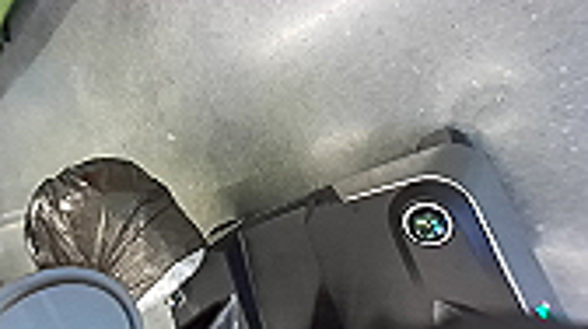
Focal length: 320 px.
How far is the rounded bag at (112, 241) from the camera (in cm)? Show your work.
Actual span ~ 26.9 cm
Edges: (58, 175), (149, 286)
Span in pixels = sqrt((149 - 58)**2 + (286 - 175)**2) = 144 px
Depth = focal length * actual span / span in pixels = 320 * 26.9 / 144 = 59.8 cm
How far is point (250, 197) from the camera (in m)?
0.872
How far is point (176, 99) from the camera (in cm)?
95.8
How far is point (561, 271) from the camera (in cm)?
54.1
